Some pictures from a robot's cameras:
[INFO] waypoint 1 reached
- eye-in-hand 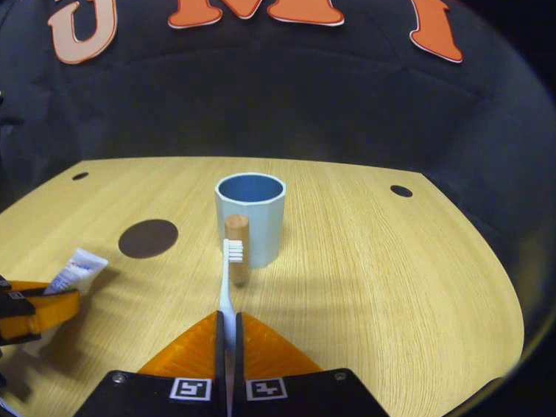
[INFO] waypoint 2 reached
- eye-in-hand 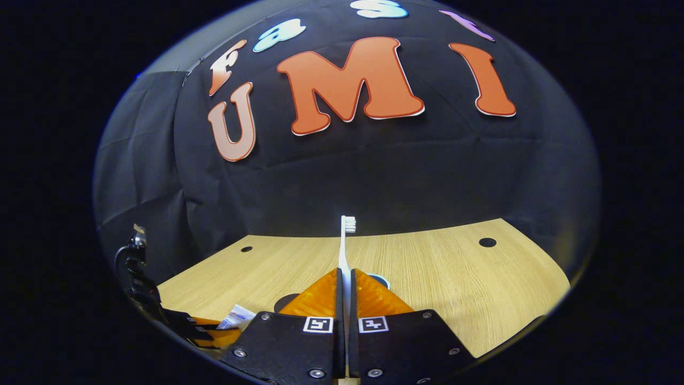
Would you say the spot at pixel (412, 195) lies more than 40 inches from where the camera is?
No.
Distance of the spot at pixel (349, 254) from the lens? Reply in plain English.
Maybe 17.6 inches.
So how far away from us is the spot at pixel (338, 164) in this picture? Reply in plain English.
It's about 17.7 inches away.
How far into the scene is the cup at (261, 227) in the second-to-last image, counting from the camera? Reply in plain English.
Around 9.0 inches.
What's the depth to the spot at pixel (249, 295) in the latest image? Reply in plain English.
Estimated at 11.5 inches.
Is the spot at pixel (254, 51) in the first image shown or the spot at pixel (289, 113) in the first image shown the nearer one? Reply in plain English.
That's the spot at pixel (254, 51) in the first image shown.
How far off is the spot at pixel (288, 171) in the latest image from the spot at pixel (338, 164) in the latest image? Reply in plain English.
Straight line: 6.2 inches.
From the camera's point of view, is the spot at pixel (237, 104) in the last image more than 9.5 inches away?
Yes.
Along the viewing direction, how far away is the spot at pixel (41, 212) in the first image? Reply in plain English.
I'd estimate 12.2 inches.
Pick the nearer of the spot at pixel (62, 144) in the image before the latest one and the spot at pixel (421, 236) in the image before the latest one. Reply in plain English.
The spot at pixel (421, 236) in the image before the latest one is nearer.
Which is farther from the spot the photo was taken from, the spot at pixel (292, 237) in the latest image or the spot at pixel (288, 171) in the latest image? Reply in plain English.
The spot at pixel (292, 237) in the latest image, by depth.
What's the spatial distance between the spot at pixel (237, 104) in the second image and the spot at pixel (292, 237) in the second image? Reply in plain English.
My estimate is 23.0 inches.
